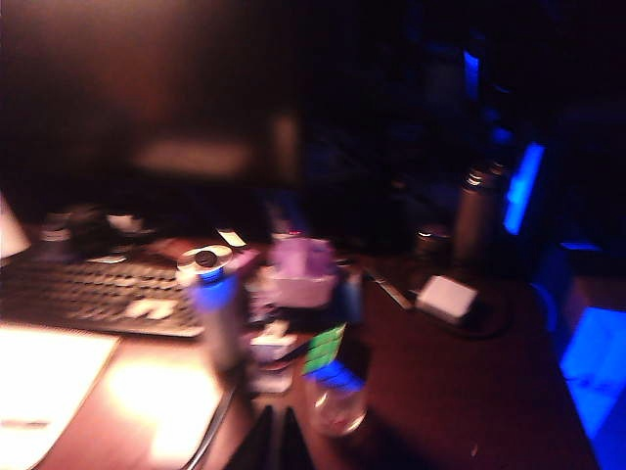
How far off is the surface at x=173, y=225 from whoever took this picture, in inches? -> That's 39.6 in.
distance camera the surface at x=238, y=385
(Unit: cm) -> 67.5 cm.
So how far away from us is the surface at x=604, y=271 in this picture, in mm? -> I'd estimate 841 mm.
